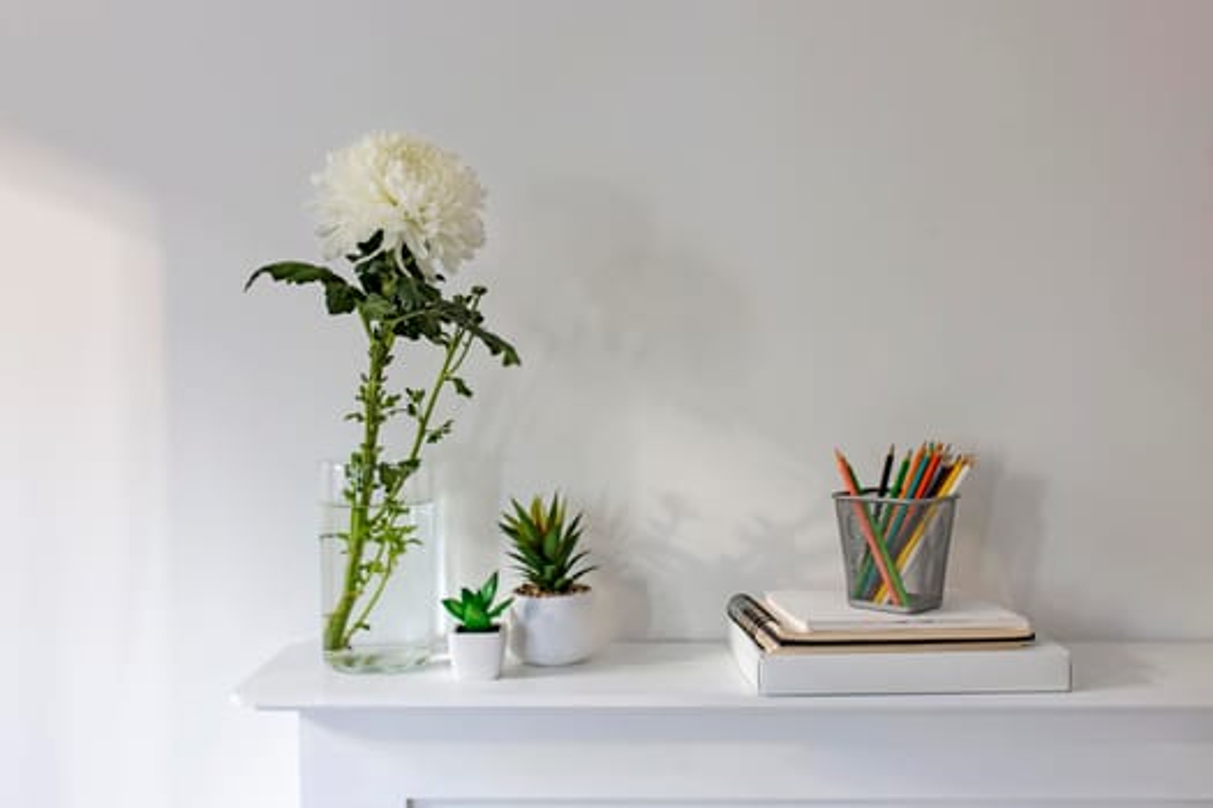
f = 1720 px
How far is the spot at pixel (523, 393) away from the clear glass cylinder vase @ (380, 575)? 0.21 m.
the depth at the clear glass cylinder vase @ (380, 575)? 1.47 m.
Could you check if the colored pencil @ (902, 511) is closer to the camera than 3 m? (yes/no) Yes.
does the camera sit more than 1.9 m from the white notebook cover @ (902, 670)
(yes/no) No.
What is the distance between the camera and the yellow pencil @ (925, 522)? 1.40 m.
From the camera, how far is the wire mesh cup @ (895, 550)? 1.41 m.
